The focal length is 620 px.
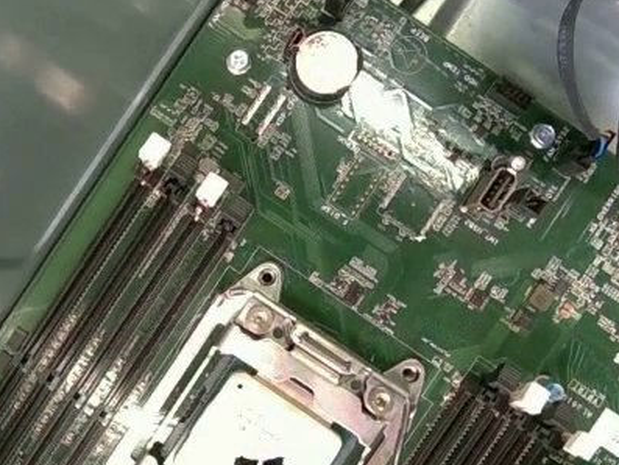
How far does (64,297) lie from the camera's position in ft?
0.627

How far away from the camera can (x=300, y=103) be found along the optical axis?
0.678 ft

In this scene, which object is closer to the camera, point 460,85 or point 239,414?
point 239,414

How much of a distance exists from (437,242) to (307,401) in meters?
0.067

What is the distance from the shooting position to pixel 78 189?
0.191 m

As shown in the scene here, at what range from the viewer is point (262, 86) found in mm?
205

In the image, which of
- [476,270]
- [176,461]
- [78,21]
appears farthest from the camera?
[476,270]

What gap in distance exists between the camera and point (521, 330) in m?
0.211

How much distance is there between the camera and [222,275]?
0.200 m

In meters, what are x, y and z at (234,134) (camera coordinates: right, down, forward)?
(-0.025, -0.032, 0.204)

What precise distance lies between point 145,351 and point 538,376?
0.129 m

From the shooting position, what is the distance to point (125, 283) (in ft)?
0.636

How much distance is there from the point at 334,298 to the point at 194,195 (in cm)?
5.6

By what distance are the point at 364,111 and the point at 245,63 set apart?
4.2 cm

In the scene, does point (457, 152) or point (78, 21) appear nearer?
point (78, 21)

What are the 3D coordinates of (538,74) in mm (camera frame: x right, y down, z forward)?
(79, -55, 232)

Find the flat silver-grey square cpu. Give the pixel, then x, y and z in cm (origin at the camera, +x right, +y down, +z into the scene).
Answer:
[237,417], at (-2.2, 5.8, 19.0)

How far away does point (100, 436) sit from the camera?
19.2 centimetres
